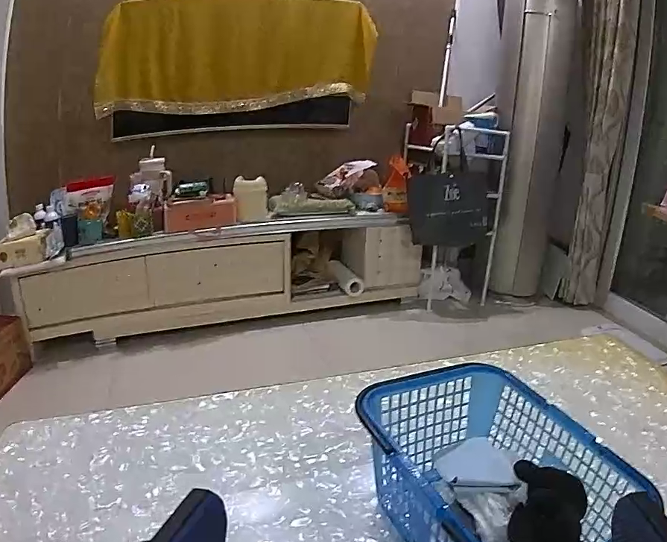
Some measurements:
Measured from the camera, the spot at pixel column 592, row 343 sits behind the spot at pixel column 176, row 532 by 2.3 feet.
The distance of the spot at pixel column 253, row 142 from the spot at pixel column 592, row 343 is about 5.1 feet.
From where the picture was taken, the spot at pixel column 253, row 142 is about 6.2 feet away.
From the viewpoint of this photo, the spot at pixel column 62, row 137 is 5.4 feet away.
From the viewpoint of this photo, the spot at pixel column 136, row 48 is 5.1 feet away.
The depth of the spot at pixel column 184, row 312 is 5.6 feet.
